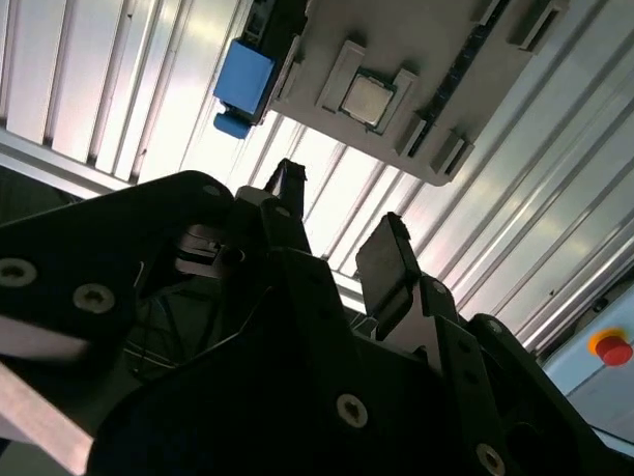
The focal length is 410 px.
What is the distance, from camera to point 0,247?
0.065 m

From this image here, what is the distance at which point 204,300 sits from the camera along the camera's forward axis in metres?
1.447

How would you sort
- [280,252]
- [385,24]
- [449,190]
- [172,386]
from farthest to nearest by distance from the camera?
[449,190] → [385,24] → [280,252] → [172,386]

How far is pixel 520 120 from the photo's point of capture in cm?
35.1

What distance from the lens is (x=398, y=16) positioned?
305 millimetres

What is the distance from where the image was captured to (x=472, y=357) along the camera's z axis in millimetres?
91

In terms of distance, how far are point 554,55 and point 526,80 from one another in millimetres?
26

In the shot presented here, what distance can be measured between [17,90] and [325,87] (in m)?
0.263

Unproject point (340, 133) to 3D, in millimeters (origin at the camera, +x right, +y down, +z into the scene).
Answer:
(20, -89, 349)

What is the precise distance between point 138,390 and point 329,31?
1.012 ft

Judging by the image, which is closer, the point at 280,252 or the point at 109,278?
the point at 109,278

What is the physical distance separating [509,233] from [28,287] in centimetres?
41.6

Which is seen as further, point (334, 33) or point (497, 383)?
point (334, 33)

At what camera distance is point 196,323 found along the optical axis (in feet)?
4.928

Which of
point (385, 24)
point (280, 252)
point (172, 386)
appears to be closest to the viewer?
point (172, 386)

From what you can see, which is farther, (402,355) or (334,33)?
(334,33)

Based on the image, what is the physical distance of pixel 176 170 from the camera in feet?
1.235

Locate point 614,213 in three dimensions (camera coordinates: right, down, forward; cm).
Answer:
(28.5, -2.4, 39.3)

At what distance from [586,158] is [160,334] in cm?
146.4

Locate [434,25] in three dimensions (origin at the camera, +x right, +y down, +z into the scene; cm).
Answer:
(8.9, -16.0, 30.7)

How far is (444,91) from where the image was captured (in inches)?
12.62

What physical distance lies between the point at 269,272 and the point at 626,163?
0.407m

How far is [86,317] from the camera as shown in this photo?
0.062 m
